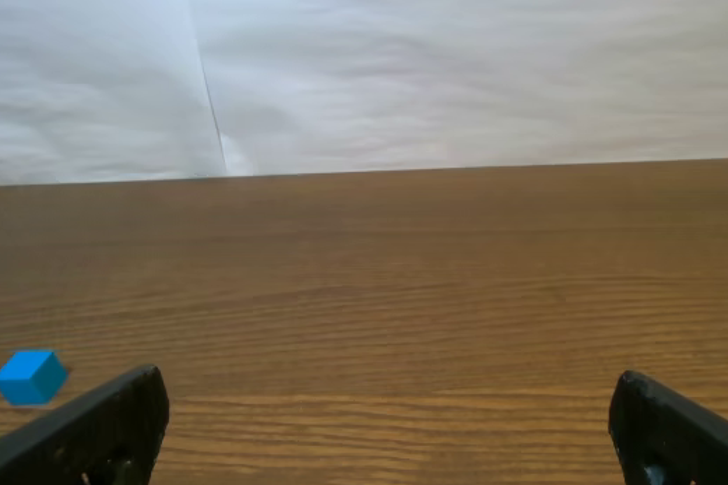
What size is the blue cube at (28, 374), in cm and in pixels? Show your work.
Actual size ≈ 4.1 cm
Opposite edges: (11, 357), (52, 397)
Apparent size = √((52 − 11)² + (397 − 357)²) = 57 px
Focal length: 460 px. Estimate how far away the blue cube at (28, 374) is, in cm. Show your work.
Depth = focal length × actual size / apparent size = 460 × 4.1 / 57 = 33.1 cm
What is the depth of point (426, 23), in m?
0.532
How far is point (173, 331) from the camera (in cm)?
37.6
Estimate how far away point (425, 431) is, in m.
0.284
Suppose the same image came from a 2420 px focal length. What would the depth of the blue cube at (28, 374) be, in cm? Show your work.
Depth = focal length × actual size / apparent size = 2420 × 4.1 / 57 = 174.1 cm
